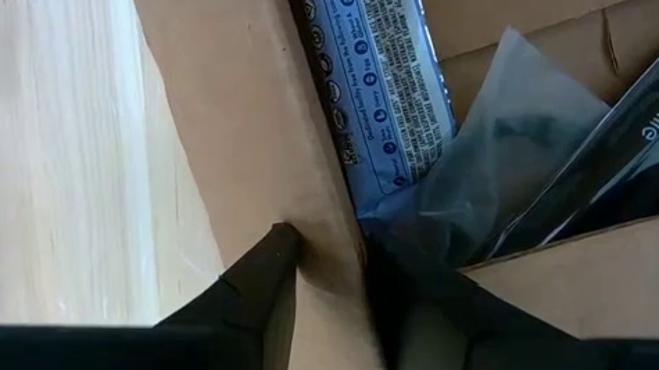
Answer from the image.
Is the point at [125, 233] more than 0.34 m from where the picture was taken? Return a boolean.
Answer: false
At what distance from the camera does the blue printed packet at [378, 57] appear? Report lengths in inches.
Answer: 4.7 in
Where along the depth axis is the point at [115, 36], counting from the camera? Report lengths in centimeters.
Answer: 15.4 cm
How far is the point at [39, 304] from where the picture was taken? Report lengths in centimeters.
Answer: 17.1 cm
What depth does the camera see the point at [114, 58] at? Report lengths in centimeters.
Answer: 15.5 cm
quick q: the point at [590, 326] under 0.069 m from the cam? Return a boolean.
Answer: false
